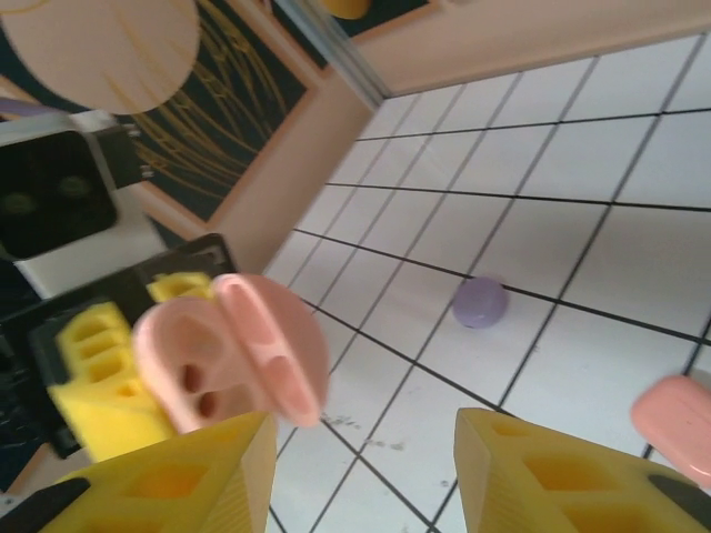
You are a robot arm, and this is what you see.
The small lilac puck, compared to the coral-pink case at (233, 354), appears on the right side in the image.
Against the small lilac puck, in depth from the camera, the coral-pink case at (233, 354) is closer.
